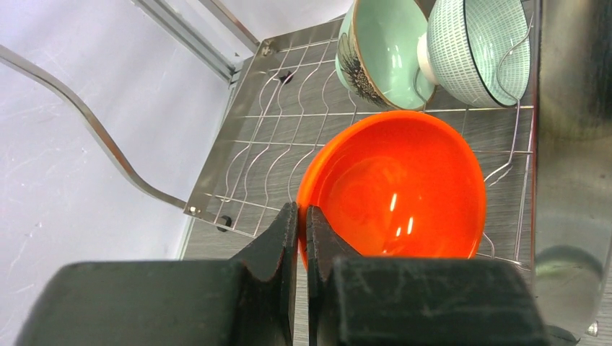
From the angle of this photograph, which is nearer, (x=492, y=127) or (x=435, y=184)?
(x=435, y=184)

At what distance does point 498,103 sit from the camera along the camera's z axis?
22.9cm

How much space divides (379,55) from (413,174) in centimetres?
16.8

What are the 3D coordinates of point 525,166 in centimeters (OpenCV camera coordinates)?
(18.9, -0.7, 26.6)

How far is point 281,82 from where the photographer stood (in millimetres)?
523

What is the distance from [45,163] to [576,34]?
534mm

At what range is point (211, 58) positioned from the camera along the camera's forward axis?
0.664 meters

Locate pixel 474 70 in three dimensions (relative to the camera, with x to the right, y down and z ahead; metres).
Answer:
(0.116, -0.072, 0.212)

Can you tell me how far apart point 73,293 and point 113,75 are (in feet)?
1.889

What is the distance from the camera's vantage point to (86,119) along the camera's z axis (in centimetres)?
30.3

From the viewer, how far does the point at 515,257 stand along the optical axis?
0.241 metres

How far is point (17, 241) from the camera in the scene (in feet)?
1.250

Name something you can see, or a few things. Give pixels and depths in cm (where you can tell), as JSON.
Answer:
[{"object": "orange bowl", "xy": [404, 195], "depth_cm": 20.4}, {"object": "pale green bowl", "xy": [382, 50], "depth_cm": 31.6}, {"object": "white patterned bowl", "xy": [476, 47]}]

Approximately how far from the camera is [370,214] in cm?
20.6

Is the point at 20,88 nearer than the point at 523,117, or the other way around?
the point at 523,117

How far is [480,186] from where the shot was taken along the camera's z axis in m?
0.174

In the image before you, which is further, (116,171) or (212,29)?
(212,29)

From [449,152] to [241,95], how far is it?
0.346m
